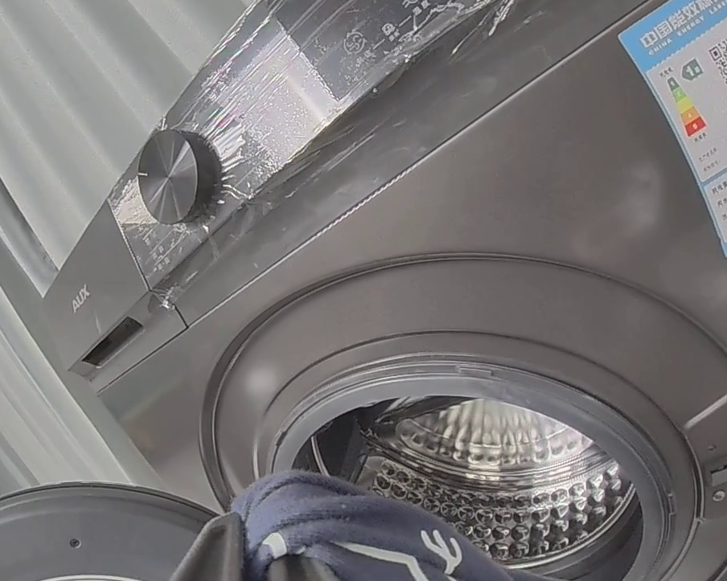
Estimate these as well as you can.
Give me the range from the camera to the point at (291, 337).
287 mm
Give me the range from the camera to the point at (2, 380).
1287 mm
Give me the range from the camera to the point at (85, 465).
1259 mm
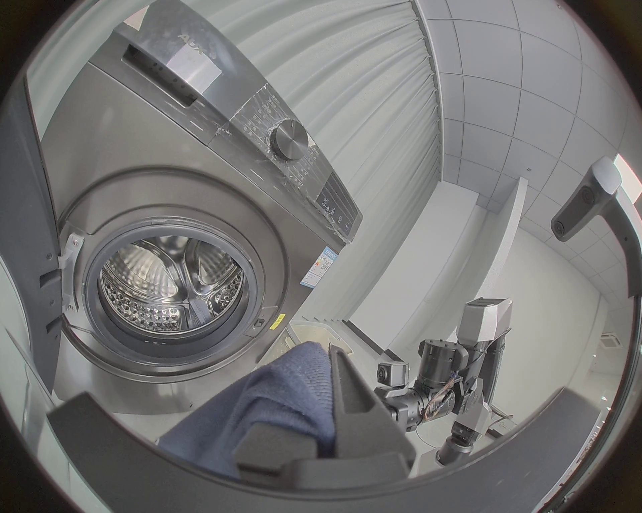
Give me the range from the camera to the point at (288, 115).
215 mm
Give me the range from the camera to the point at (421, 135).
1486 mm
Give me the range from the camera to the point at (403, 320).
2241 mm
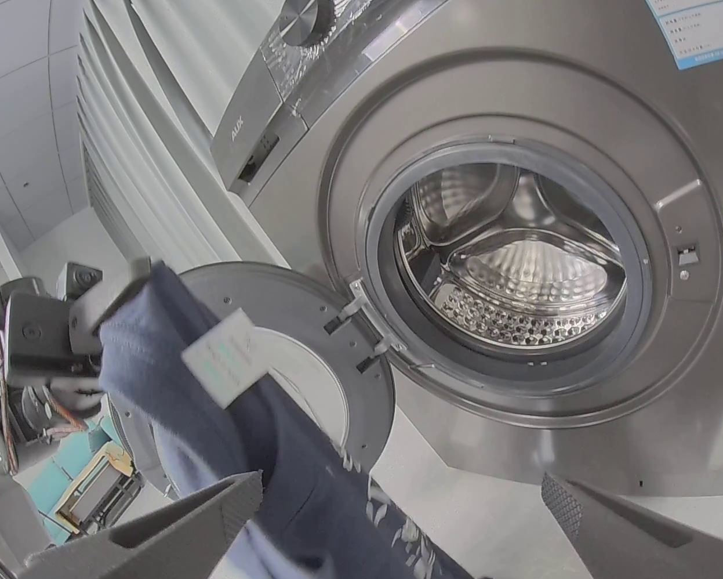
Give me the range from the camera to the point at (595, 314).
482 mm
Give me the range from the camera to the point at (148, 166).
1453 mm
Give me the range from the camera to the point at (361, 345).
436 mm
